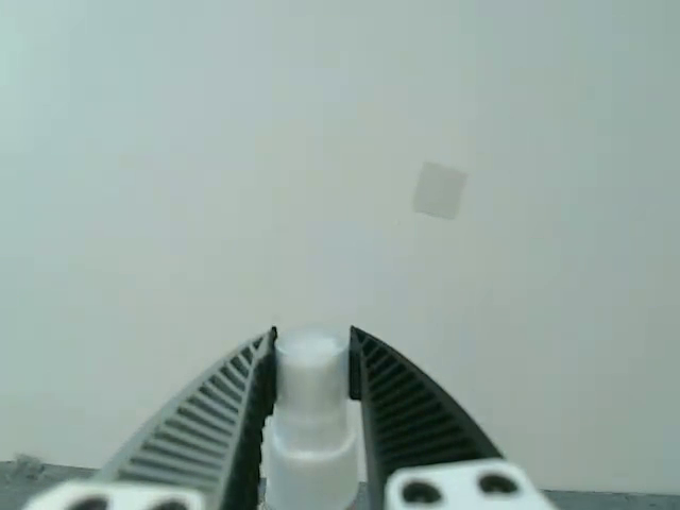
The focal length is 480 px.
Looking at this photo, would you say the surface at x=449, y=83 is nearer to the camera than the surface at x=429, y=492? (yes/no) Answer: No
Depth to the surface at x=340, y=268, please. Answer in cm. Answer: 54.5 cm
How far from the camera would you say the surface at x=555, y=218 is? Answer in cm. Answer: 54.6 cm
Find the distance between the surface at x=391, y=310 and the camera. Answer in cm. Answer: 56.0 cm
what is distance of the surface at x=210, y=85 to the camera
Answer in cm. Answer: 49.2 cm
